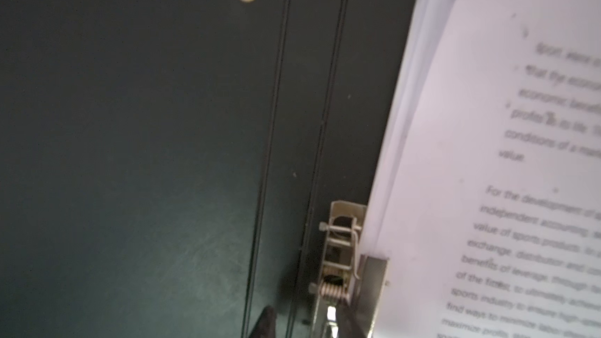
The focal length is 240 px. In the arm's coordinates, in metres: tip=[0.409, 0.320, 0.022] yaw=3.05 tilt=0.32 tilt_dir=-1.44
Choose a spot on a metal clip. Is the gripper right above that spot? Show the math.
Metal clip: at (338, 251)
Going straight down, the gripper lands at: (303, 306)
Error right in the picture ≈ 0.015 m
Error up in the picture ≈ 0.024 m
Picture right, in the arm's axes = (cos(yaw), sin(yaw)) = (cos(3.05), sin(3.05)) = (-0.996, 0.091)
Picture up, in the arm's axes = (-sin(yaw), cos(yaw)) = (-0.091, -0.996)
Move = error right · picture right + error up · picture up = 0.015 · (-0.996, 0.091) + 0.024 · (-0.091, -0.996) = (-0.017, -0.023) m
New position = tip + move = (0.409, 0.320) + (-0.017, -0.023) = (0.392, 0.297) m
Distance to move = √((-0.017)² + (-0.023)²) = 0.029 m
Lined up (within 0.02 m)? 0.029 ≥ 0.02, so no
